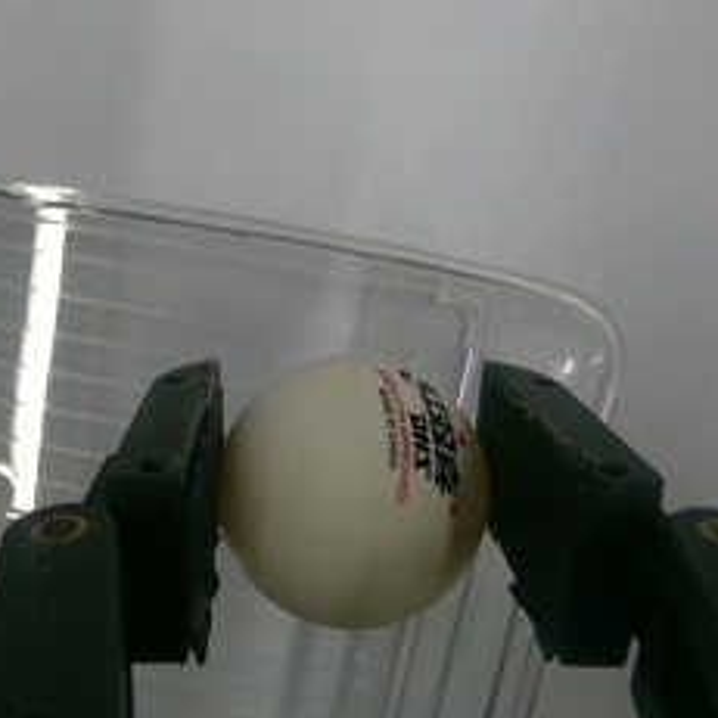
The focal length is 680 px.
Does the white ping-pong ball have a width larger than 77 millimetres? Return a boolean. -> False
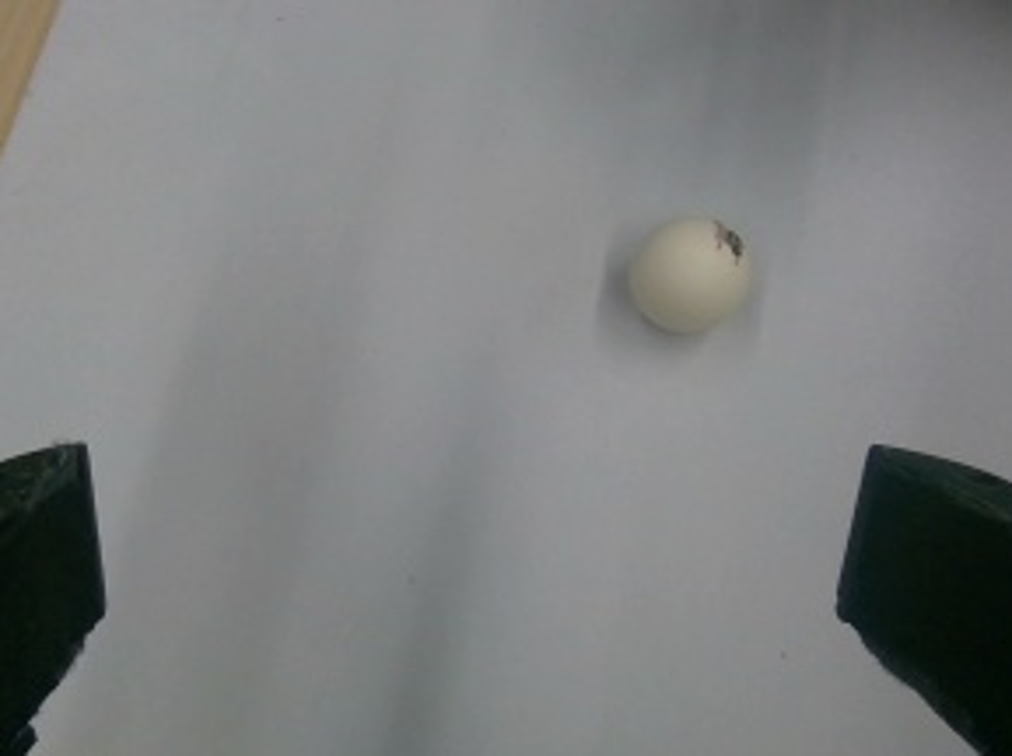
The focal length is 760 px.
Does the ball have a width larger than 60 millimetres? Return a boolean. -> False
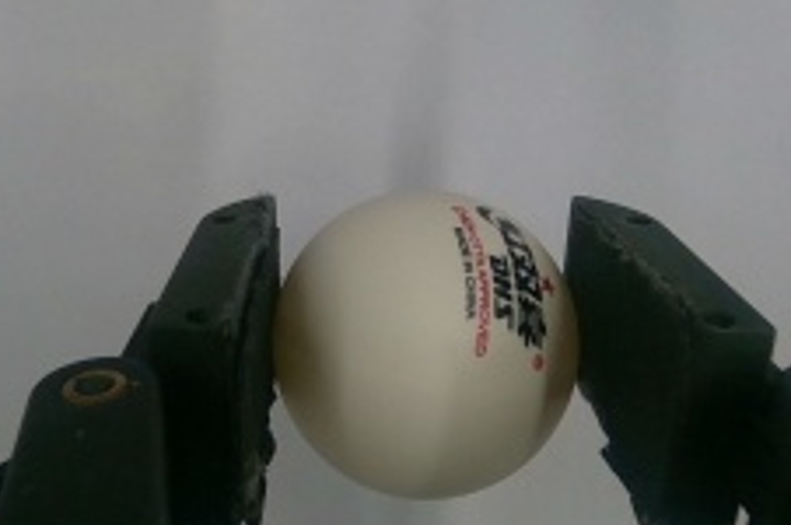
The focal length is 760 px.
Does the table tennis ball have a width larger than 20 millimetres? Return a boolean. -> True
